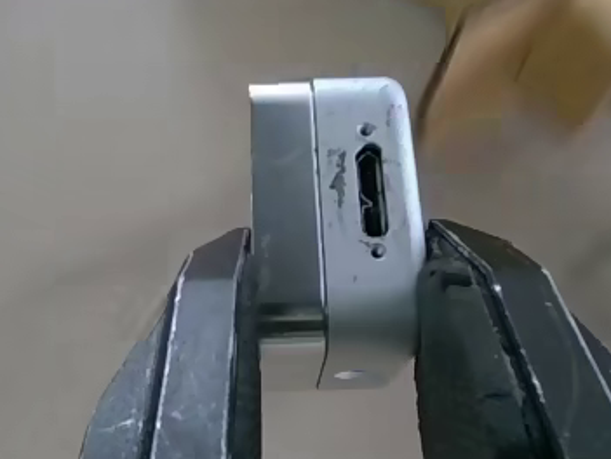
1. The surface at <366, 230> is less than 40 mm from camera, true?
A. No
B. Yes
A.
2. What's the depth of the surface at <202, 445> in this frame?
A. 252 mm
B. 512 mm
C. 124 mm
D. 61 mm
D.
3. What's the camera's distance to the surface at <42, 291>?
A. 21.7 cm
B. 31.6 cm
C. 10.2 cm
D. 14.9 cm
D.
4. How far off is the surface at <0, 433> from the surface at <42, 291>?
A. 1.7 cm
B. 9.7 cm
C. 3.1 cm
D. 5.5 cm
C.
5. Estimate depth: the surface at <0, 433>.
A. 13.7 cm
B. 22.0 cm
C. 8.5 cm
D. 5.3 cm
A.
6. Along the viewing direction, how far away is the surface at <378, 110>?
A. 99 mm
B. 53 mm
A.
